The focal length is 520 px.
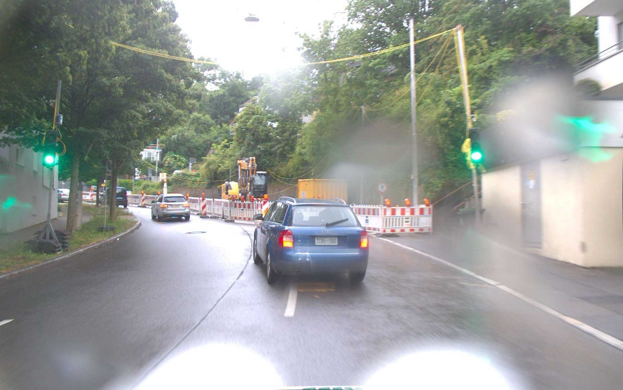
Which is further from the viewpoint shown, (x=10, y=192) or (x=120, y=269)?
(x=10, y=192)

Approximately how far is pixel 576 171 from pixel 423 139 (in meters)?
11.2

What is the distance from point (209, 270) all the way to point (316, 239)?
12.3 ft

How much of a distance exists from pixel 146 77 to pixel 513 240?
1184 cm

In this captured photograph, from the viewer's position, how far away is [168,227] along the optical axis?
23.9m

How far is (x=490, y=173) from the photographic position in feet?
51.1

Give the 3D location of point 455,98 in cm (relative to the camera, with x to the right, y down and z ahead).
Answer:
(573, -365, 2164)

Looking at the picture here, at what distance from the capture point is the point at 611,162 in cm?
1096

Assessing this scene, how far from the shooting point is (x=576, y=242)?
11.2m

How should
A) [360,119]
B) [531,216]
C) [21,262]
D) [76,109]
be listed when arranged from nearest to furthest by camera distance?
[21,262], [531,216], [76,109], [360,119]

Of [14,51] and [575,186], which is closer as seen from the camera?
[14,51]

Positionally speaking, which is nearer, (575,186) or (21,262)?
(575,186)

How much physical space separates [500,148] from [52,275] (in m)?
11.7

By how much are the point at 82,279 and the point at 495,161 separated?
11177mm

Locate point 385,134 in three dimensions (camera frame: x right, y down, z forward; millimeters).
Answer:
(3526, -2766, 26728)

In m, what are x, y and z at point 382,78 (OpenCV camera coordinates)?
(4.28, -7.00, 34.03)

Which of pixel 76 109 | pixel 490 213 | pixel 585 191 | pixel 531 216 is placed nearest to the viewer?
pixel 585 191

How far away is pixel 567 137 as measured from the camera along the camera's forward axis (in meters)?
11.3

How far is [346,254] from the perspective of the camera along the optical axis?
8.05m

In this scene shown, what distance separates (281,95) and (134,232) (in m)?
23.1

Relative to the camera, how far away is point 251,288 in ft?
28.0

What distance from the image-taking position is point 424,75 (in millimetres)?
25898

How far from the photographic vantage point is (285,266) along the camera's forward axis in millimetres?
7999
